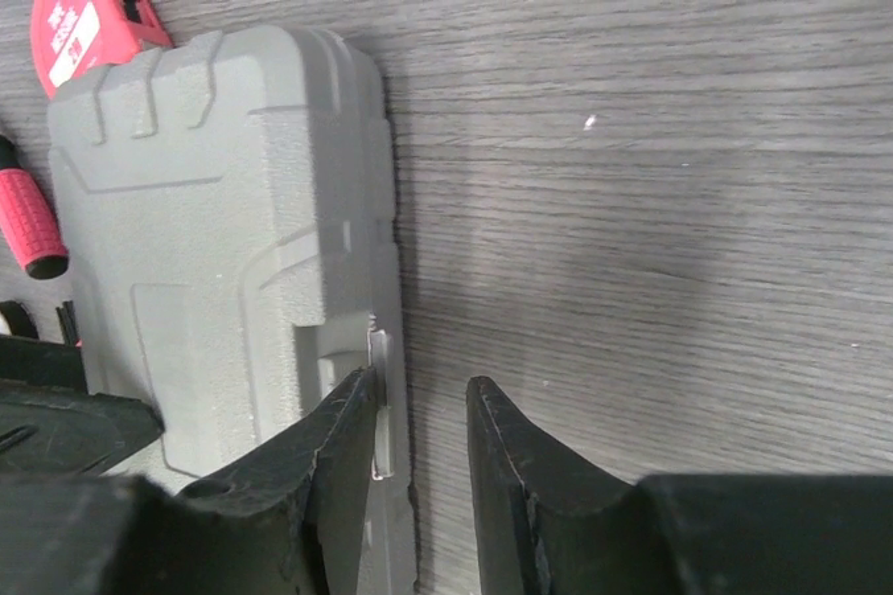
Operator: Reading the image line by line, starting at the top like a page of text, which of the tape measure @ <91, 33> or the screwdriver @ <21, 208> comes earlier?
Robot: The tape measure
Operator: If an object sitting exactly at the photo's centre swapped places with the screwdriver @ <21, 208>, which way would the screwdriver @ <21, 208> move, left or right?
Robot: Right
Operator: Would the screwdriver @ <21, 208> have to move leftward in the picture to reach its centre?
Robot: No
